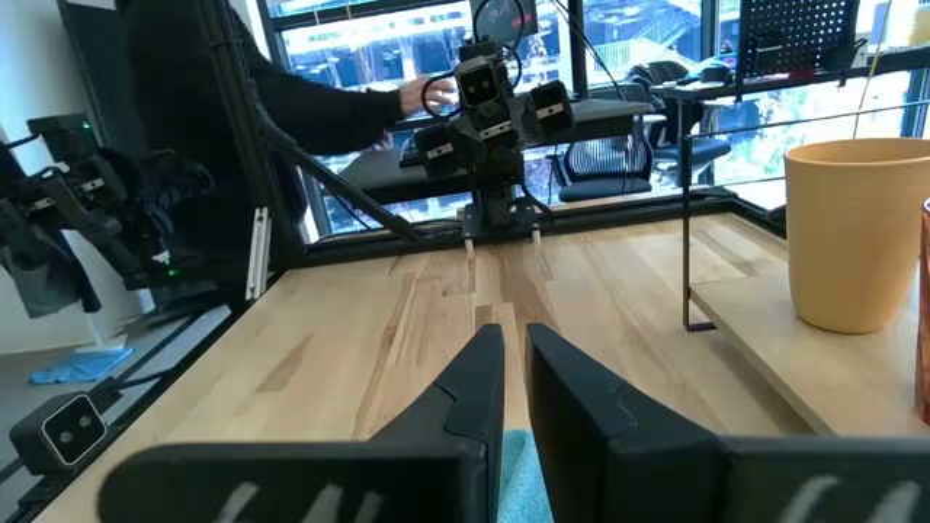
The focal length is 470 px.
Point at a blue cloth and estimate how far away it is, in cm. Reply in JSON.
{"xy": [85, 365], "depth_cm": 244.6}
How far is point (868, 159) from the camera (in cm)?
32.3
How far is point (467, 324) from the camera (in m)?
0.526
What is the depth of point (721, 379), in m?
0.378
